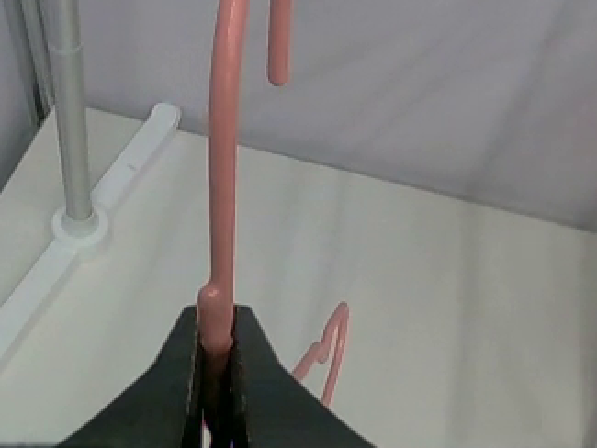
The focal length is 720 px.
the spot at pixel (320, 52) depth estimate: 696 mm
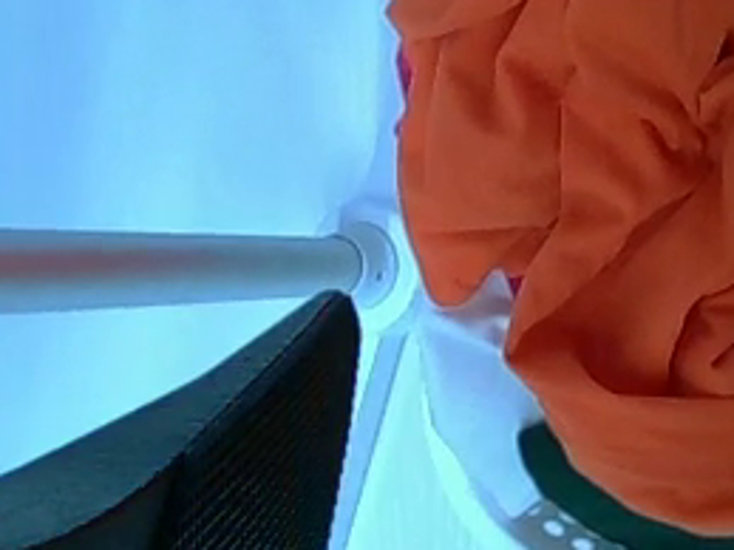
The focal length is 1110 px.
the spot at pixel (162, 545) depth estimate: 85 mm
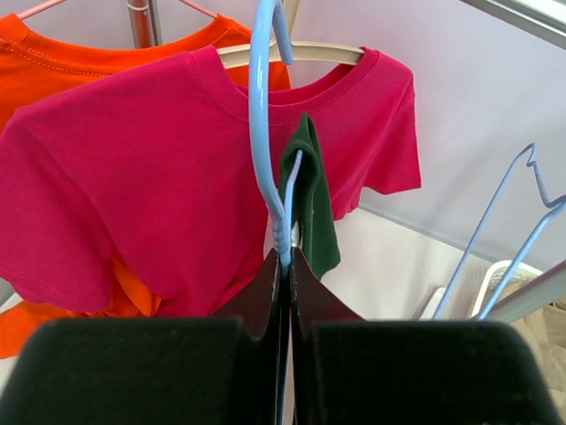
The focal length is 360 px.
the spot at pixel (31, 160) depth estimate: 252 mm
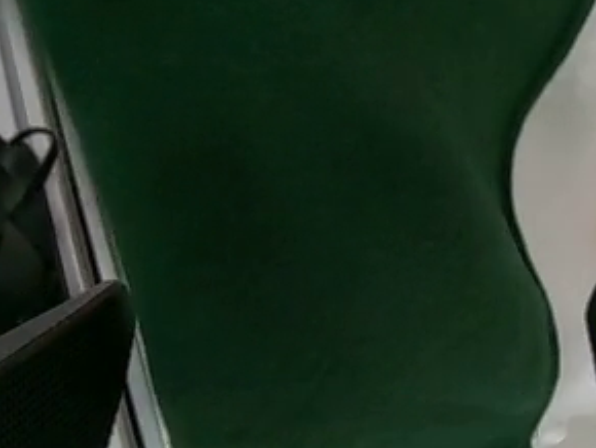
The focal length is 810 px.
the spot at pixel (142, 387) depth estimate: 442 mm
